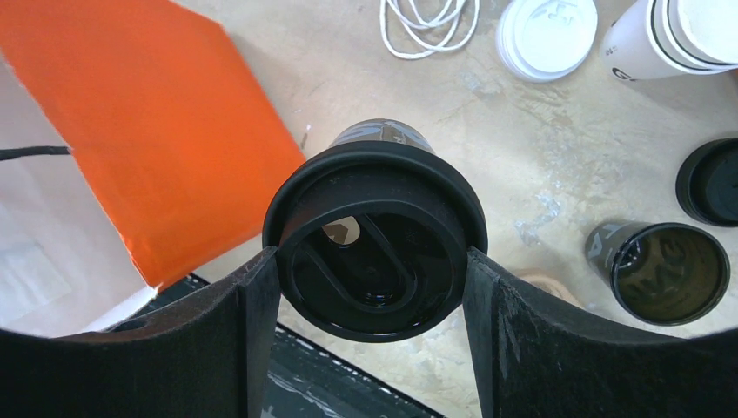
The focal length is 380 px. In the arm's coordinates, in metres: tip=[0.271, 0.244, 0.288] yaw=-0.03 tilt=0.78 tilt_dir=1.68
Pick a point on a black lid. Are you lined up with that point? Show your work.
Black lid: pixel (708, 173)
Going straight down, the gripper lands at: (372, 253)
Offset right in the picture ≈ 0.293 m
Offset up in the picture ≈ 0.028 m
Picture right, in the arm's axes = (cos(yaw), sin(yaw)) = (cos(-0.03), sin(-0.03)) = (1.000, -0.030)
Picture up, in the arm's axes = (-sin(yaw), cos(yaw)) = (0.030, 1.000)
Move = offset right × picture right + offset up × picture up = 0.293 × (1.000, -0.030) + 0.028 × (0.030, 1.000) = (0.294, 0.019) m
Goal = tip + move = (0.271, 0.244) + (0.294, 0.019) = (0.565, 0.263) m
Length of the move = √(0.294² + 0.019²) = 0.295 m
Lined up (within 0.02 m)? 0.295 ≥ 0.02, so no
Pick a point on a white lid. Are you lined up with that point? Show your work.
White lid: pixel (546, 30)
Going straight down, the gripper lands at: (372, 253)
Offset right in the picture ≈ 0.132 m
Offset up in the picture ≈ 0.161 m
Picture right, in the arm's axes = (cos(yaw), sin(yaw)) = (cos(-0.03), sin(-0.03)) = (1.000, -0.030)
Picture up, in the arm's axes = (-sin(yaw), cos(yaw)) = (0.030, 1.000)
Move = offset right × picture right + offset up × picture up = 0.132 × (1.000, -0.030) + 0.161 × (0.030, 1.000) = (0.137, 0.157) m
Goal = tip + move = (0.271, 0.244) + (0.137, 0.157) = (0.408, 0.401) m
Length of the move = √(0.137² + 0.157²) = 0.208 m
Lined up (within 0.02 m)? 0.208 ≥ 0.02, so no
